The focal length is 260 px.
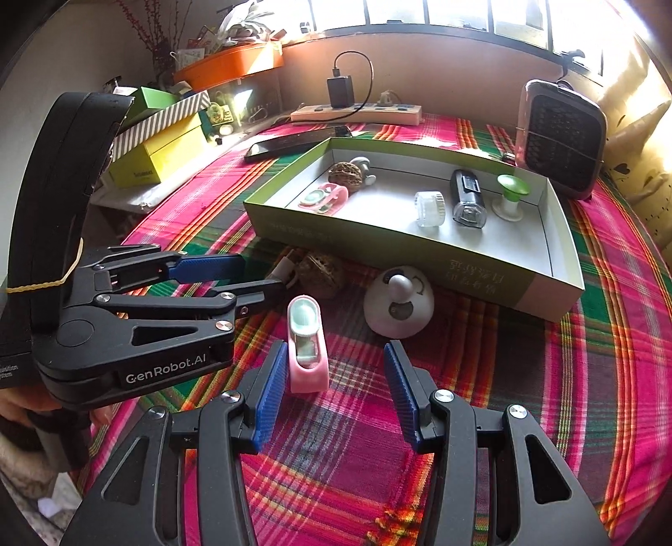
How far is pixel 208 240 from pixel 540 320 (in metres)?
0.280

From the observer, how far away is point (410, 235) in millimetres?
135

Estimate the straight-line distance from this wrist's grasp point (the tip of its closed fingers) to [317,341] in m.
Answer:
0.015

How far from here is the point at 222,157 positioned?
387mm

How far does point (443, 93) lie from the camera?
0.415 metres

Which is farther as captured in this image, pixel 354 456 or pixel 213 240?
pixel 213 240

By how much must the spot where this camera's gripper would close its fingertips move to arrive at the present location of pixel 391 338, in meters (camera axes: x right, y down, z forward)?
(0.031, -0.005, 0.009)

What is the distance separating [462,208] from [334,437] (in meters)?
0.178

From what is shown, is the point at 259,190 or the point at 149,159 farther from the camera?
the point at 149,159

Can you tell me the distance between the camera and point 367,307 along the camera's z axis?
0.471 feet

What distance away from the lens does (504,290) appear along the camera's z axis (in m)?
0.128

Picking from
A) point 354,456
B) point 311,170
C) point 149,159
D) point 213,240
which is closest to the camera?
point 354,456

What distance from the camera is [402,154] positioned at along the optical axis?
0.781 ft

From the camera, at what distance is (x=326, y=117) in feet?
1.391

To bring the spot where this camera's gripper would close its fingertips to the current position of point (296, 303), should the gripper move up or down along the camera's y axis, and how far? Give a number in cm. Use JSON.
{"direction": "up", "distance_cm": 2.6}

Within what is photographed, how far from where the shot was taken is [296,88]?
1.787ft

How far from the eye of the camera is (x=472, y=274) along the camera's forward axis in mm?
132

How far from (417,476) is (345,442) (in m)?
0.039

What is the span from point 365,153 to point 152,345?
0.265 metres

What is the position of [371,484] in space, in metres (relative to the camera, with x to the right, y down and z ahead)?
(0.017, 0.092, 0.091)

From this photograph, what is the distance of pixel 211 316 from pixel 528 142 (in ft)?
1.125

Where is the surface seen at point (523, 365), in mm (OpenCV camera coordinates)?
(108, 47, 113)

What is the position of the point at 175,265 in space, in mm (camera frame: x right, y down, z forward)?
(-101, -10, 143)

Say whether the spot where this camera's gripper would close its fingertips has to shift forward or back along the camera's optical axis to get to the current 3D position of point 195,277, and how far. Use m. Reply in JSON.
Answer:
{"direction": "forward", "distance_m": 0.028}

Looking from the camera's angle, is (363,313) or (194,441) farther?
(363,313)

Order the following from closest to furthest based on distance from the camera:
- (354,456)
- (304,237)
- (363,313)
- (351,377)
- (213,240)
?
(354,456) < (351,377) < (363,313) < (304,237) < (213,240)

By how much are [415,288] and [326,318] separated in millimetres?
56
